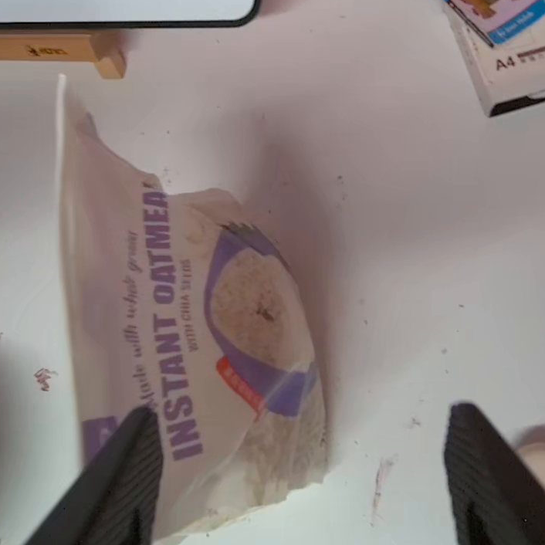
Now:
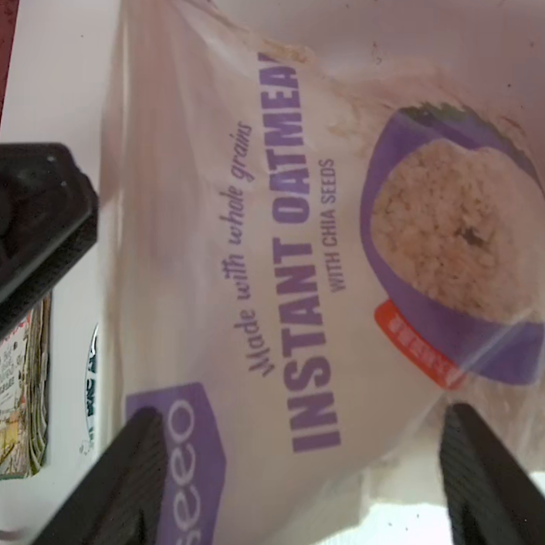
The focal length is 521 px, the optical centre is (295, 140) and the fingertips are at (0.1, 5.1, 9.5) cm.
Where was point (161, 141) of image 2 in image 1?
[92, 244]
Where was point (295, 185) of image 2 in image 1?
[166, 277]
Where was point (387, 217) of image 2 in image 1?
[219, 300]
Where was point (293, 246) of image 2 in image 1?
[165, 320]
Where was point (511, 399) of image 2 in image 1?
[287, 427]
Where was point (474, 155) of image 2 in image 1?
[266, 260]
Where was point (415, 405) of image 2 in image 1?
[240, 427]
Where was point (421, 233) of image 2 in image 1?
[238, 312]
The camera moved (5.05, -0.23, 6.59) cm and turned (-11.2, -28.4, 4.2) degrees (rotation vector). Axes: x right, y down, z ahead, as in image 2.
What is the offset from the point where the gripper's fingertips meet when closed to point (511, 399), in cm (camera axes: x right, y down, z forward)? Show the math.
Same point in image 1: (287, 427)
Lens distortion: small, but non-square pixels can throw off triangulation
Estimated depth ≈ 15.6 cm
Right of the camera ≈ 6.5 cm
Down from the camera ≈ 7.3 cm
Offset = (right, down, depth) - fingertips = (6.5, 7.3, 15.6) - (0.1, 5.1, 9.5) = (6.4, 2.2, 6.1) cm
Would closing now pinch that exact spot? no
